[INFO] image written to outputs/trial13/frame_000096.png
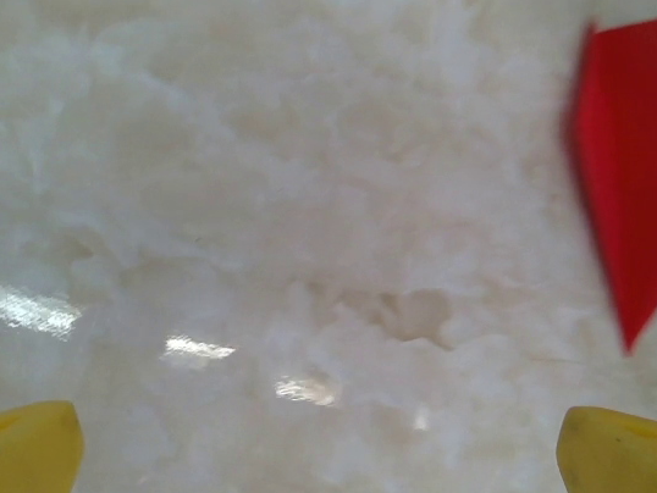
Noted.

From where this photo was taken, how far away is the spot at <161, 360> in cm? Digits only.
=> 18.1
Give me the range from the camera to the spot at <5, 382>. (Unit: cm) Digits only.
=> 16.0
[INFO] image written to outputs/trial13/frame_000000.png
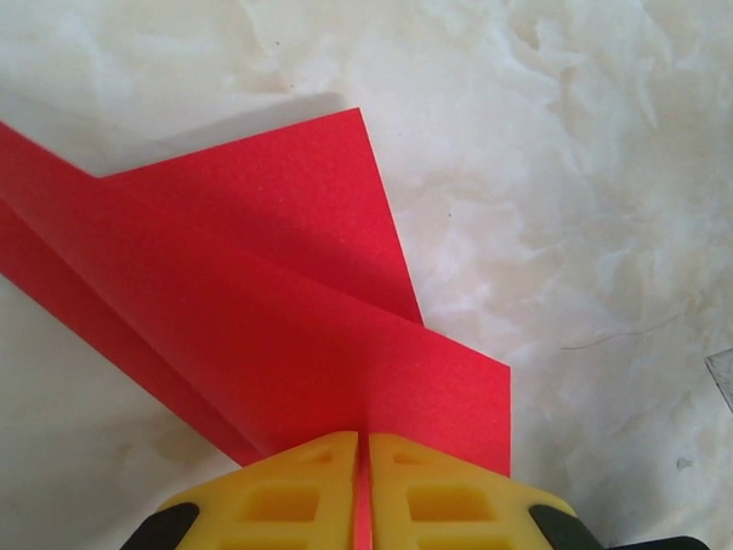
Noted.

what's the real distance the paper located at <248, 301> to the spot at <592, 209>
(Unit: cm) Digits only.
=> 12.8
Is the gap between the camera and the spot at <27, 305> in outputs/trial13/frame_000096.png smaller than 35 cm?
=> yep
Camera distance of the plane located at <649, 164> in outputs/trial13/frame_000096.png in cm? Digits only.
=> 27.0
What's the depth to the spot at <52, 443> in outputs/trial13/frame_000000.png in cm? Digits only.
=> 8.2
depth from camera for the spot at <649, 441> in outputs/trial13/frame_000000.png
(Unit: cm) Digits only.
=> 19.0
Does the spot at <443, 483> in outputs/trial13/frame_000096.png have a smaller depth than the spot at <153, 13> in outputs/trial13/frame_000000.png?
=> nope
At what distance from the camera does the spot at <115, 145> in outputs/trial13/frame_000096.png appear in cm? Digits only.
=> 18.6
